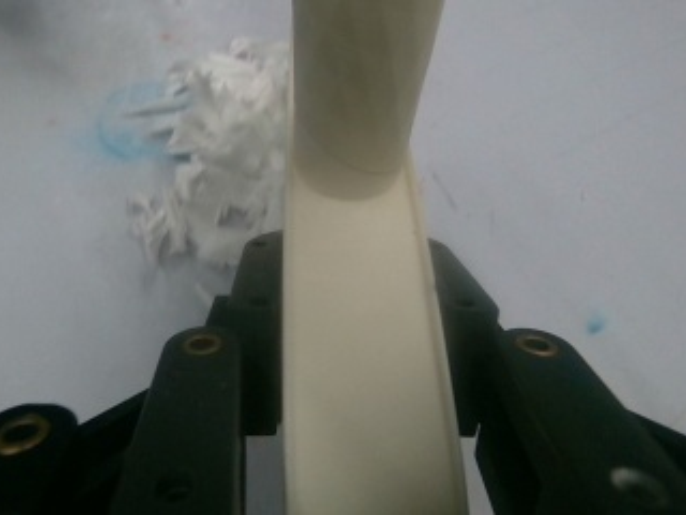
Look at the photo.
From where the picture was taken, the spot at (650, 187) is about 9.9 in away.
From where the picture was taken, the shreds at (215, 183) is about 7.5 in away.
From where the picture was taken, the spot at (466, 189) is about 8.7 in away.
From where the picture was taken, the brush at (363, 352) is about 3.0 in away.
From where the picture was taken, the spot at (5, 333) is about 5.8 in away.
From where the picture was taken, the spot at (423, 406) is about 2.8 in away.
